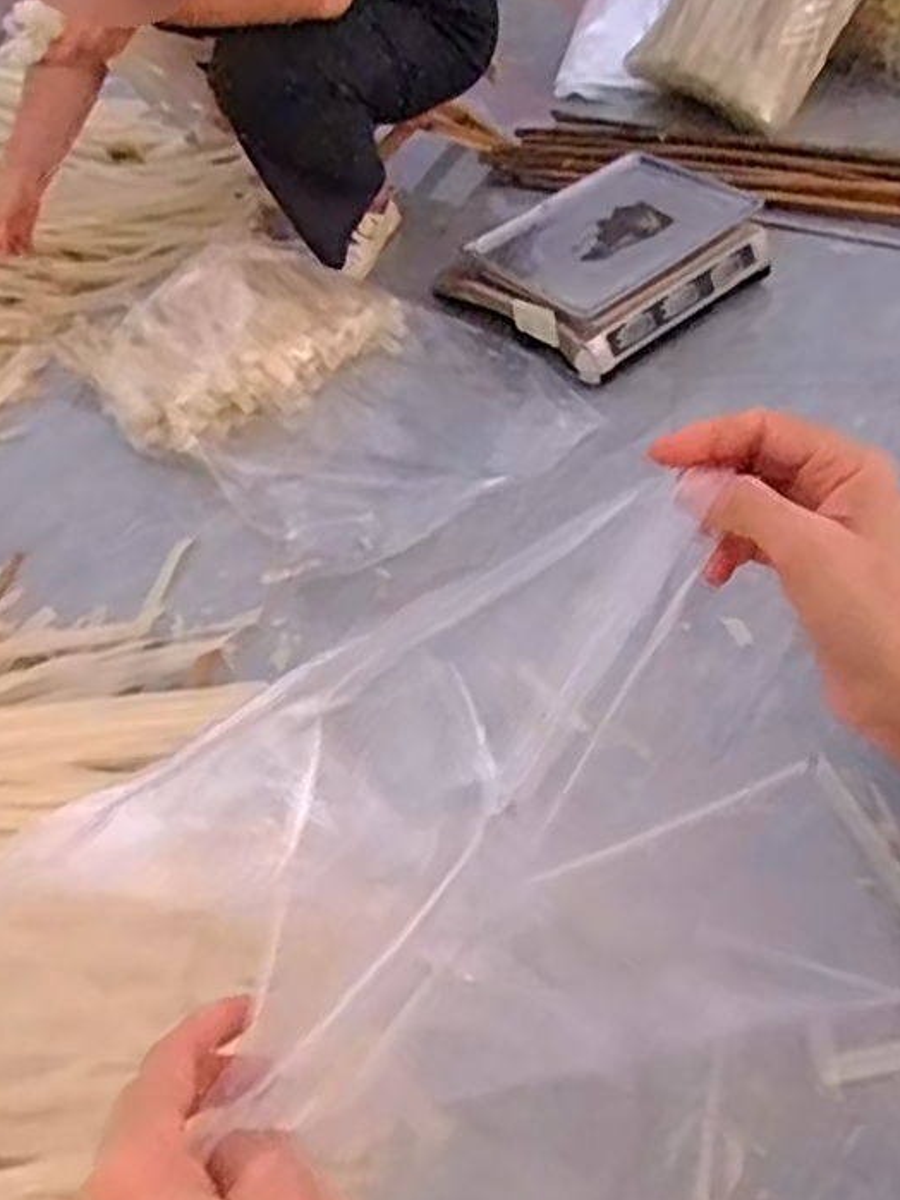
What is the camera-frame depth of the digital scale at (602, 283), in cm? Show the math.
Edge pixels: (435, 289), (768, 245)
Actual span parallel to the image plane ≈ 44.6 cm
Apparent span = √((768 - 435)² + (289 - 245)²) = 336 px
Focal length ≈ 1070 px
Distance = focal length × actual span / apparent span = 1070 × 44.6 / 336 = 142.0 cm
